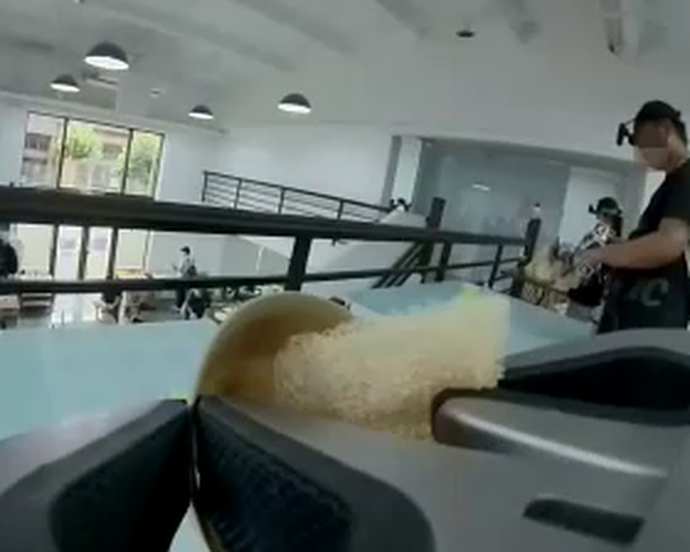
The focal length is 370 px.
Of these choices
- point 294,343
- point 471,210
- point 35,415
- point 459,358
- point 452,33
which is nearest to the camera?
point 459,358

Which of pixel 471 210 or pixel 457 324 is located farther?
pixel 471 210

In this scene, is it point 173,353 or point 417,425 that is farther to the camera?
point 173,353

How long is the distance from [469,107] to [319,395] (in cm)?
590.7

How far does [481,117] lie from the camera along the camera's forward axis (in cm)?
518.7

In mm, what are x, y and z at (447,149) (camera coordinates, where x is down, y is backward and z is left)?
(-1990, -6164, -1736)

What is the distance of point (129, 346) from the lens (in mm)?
641

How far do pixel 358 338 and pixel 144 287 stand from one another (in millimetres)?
921

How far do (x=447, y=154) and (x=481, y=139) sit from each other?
0.998 metres

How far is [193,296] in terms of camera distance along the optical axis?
21.290ft

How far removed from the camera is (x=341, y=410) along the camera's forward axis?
0.454 ft

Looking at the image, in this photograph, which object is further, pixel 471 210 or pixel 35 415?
pixel 471 210

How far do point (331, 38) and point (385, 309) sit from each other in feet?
18.441

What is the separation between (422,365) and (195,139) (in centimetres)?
724.3

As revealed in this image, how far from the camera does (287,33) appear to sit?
529.1 cm

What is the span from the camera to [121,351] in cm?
61.3

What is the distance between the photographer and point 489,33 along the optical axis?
4.911 metres

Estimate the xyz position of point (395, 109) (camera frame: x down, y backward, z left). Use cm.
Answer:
(-251.3, -568.0, -89.4)

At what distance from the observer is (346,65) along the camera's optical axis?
5903 millimetres

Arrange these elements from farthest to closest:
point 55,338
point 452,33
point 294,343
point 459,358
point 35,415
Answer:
point 452,33, point 55,338, point 35,415, point 294,343, point 459,358

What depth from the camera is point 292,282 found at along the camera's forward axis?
1366mm

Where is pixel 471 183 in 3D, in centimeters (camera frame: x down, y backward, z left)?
(-139.3, -609.0, -204.7)

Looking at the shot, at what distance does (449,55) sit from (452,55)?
0.040 meters
